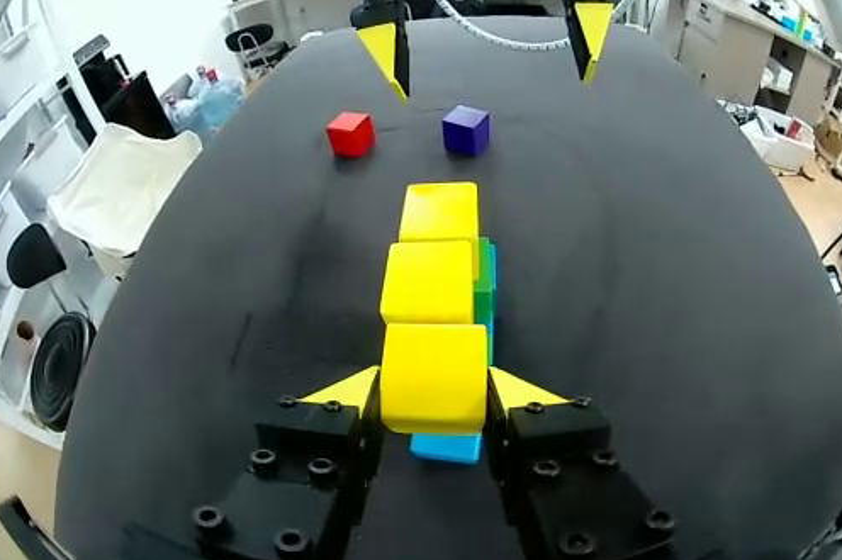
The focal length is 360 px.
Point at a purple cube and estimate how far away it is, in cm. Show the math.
Pixel: (467, 126)
Edge pixels: (443, 130), (489, 130)
Apparent span = 489 - 443 = 46 px
Actual span ≈ 3.9 cm
Depth = focal length · actual span / apparent span = 360 · 3.9 / 46 = 30.5 cm
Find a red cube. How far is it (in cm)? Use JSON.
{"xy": [350, 131], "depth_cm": 29.9}
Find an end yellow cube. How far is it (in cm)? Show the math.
Pixel: (440, 211)
Edge pixels: (399, 229), (477, 229)
Apparent span = 477 - 399 = 78 px
Actual span ≈ 3.0 cm
Depth = focal length · actual span / apparent span = 360 · 3.0 / 78 = 13.8 cm
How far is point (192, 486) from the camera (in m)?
0.142
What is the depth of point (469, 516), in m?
0.135
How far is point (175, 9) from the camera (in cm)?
151.0
